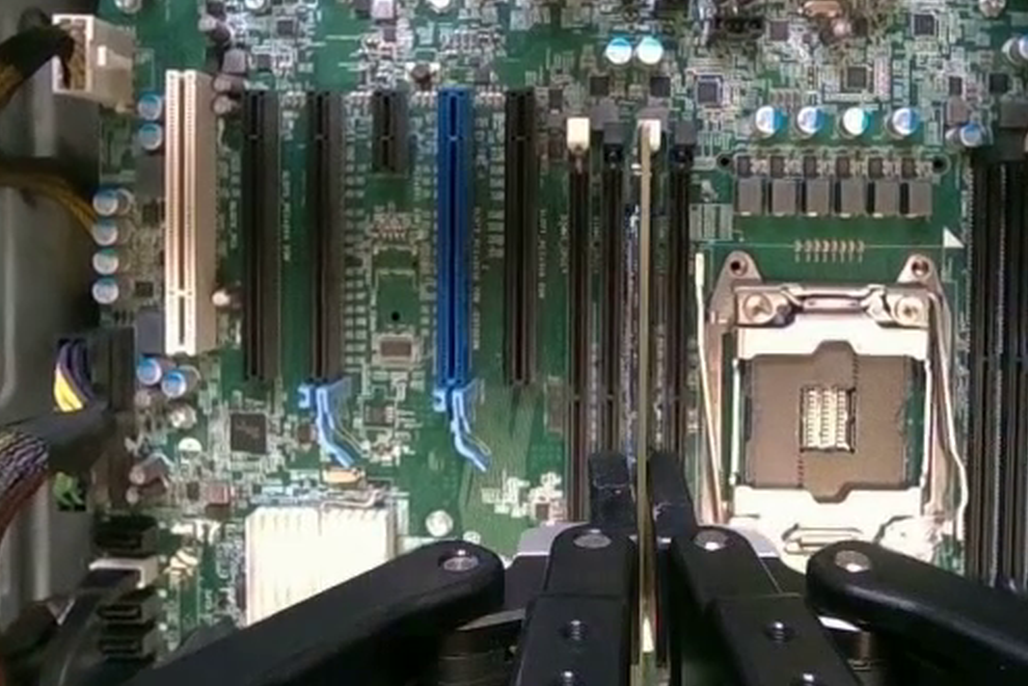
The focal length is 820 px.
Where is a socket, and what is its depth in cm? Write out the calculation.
Position in the image: (831, 412)
Edge pixels: (741, 416), (937, 396)
Apparent size = √((937 - 741)² + (416 - 396)²) = 197 px
True size ≈ 6.0 cm
Distance = focal length × true size / apparent size = 820 × 6.0 / 197 = 25.0 cm
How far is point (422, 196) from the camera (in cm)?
25.7
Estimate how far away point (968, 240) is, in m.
0.252
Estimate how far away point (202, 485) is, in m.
0.260
